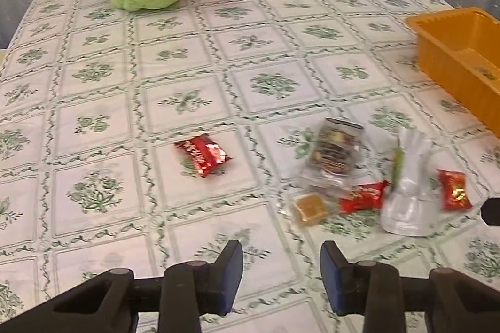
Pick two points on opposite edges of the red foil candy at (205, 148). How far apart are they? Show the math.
True span: about 2.6 cm
Opposite edges: (192, 160), (214, 141)
Apparent span = sqrt((214 - 192)^2 + (160 - 141)^2) = 29 px
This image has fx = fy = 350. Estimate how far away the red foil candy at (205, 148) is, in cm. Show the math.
Depth = focal length * true span / apparent span = 350 * 2.6 / 29 = 31.4 cm
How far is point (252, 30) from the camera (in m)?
0.449
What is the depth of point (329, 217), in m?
0.285
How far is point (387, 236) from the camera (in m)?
0.277
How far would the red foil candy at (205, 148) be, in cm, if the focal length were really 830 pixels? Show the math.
Depth = focal length * true span / apparent span = 830 * 2.6 / 29 = 74.4 cm
